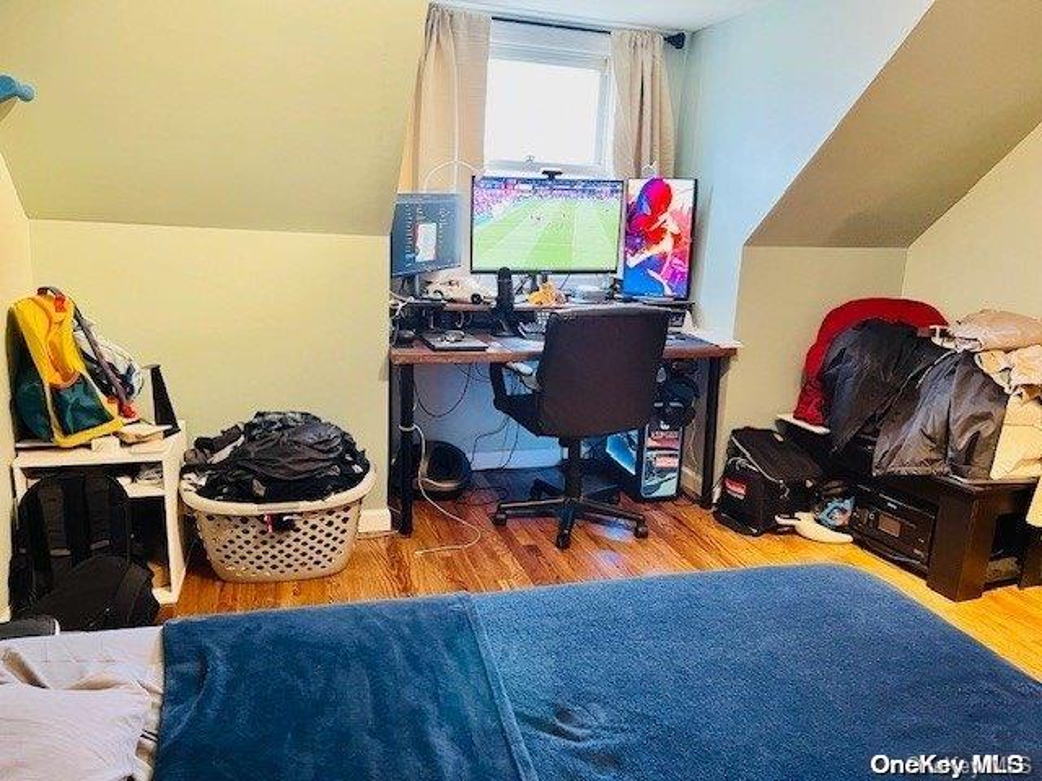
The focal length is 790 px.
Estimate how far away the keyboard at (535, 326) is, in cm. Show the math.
Opposite edges: (518, 324), (547, 324)
Physical span ~ 12.9 cm
Span in pixels = 547 - 518 = 29 px
Depth = focal length * physical span / span in pixels = 790 * 12.9 / 29 = 351.4 cm
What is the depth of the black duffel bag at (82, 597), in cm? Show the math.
Opposite edges: (20, 615), (159, 603)
Physical span ~ 37.9 cm
Span in pixels = sqrt((159 - 20)**2 + (615 - 603)**2) = 140 px
Depth = focal length * physical span / span in pixels = 790 * 37.9 / 140 = 213.9 cm
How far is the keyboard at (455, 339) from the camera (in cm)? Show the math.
Opposite edges: (423, 343), (487, 343)
Physical span ~ 25.4 cm
Span in pixels = 487 - 423 = 64 px
Depth = focal length * physical span / span in pixels = 790 * 25.4 / 64 = 313.5 cm
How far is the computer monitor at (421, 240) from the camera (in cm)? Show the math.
Opposite edges: (425, 192), (425, 274)
Physical span ~ 33.9 cm
Span in pixels = 274 - 192 = 82 px
Depth = focal length * physical span / span in pixels = 790 * 33.9 / 82 = 326.6 cm
